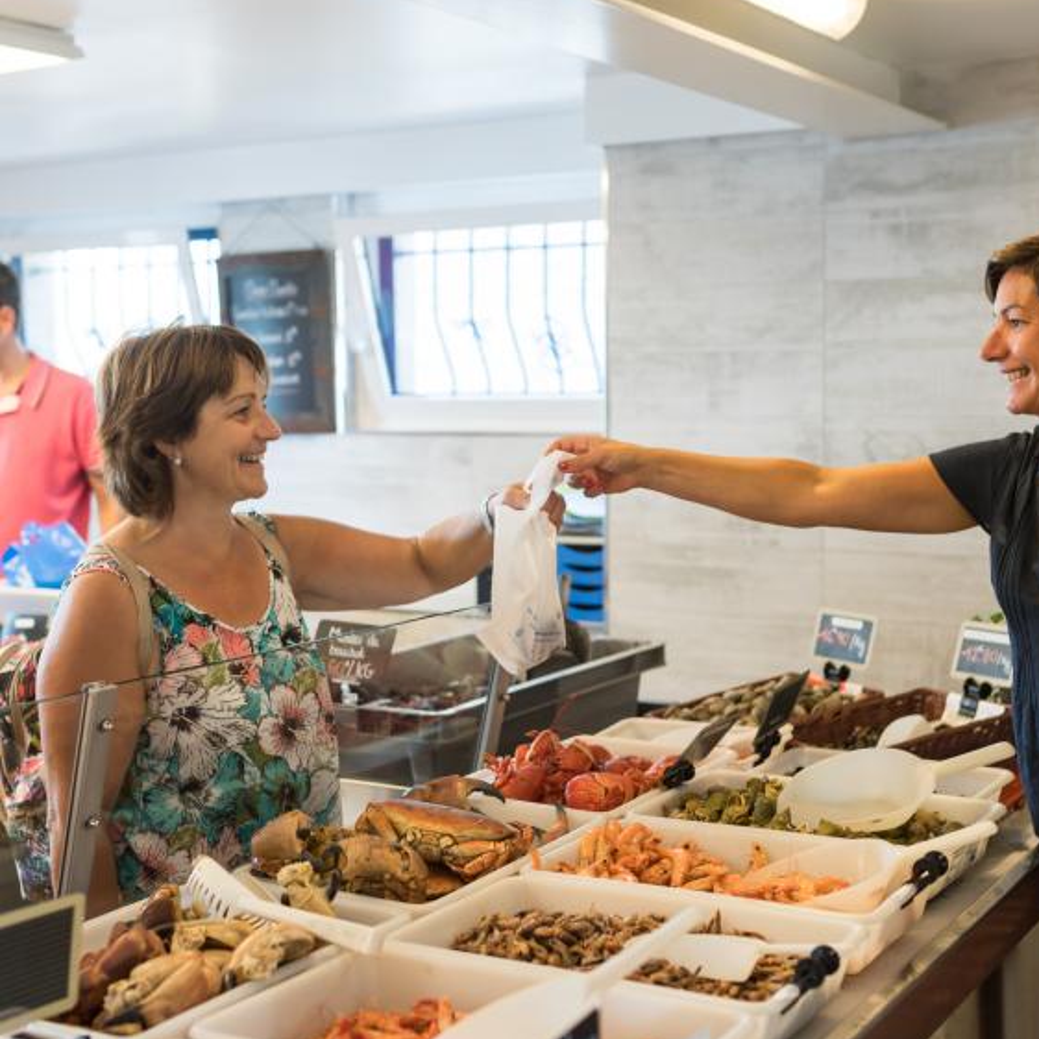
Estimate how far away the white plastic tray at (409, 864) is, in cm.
200.6
